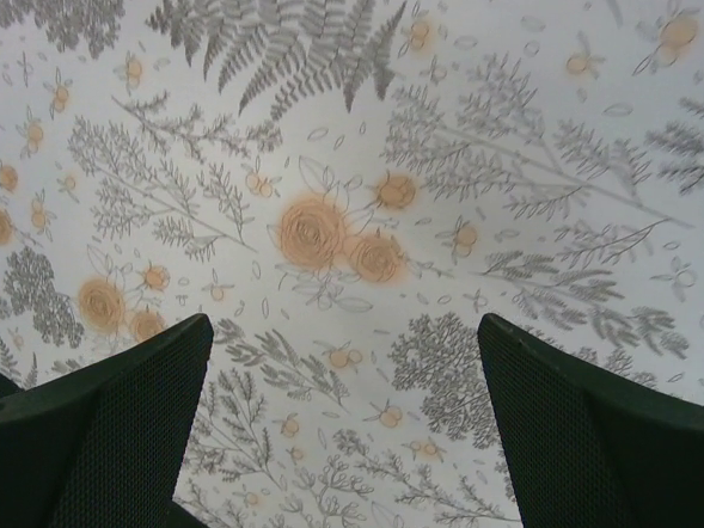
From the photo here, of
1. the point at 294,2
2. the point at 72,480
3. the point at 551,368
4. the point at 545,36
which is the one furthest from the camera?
the point at 294,2

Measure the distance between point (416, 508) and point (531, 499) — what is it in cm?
20.8

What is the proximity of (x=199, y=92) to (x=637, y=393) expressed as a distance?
27.3 centimetres

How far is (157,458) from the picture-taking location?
0.107 meters

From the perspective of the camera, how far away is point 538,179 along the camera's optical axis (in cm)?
23.7

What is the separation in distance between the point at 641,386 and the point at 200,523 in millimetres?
350

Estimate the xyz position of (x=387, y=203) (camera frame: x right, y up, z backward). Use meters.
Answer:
(0.020, 0.033, -0.261)

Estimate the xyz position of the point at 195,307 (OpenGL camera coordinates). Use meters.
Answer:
(-0.104, -0.029, -0.309)

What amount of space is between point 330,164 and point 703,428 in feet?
0.742

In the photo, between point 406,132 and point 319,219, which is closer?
point 406,132

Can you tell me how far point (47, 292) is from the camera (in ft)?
1.127

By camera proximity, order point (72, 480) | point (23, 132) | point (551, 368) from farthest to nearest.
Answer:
point (23, 132), point (551, 368), point (72, 480)

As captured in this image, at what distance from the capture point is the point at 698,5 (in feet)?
0.677

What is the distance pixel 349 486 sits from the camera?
11.90 inches

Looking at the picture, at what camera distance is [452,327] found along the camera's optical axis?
10.39 inches

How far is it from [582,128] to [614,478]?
7.74 inches

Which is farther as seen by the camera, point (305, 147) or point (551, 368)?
point (305, 147)

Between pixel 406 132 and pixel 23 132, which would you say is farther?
pixel 23 132

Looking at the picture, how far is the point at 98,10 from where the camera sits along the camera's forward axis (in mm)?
288

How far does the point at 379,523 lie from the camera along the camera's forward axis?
11.86 inches

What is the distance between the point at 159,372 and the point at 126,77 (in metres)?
0.252

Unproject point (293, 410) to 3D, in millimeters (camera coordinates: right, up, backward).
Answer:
(-38, -95, -303)

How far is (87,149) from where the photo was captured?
1.018 feet
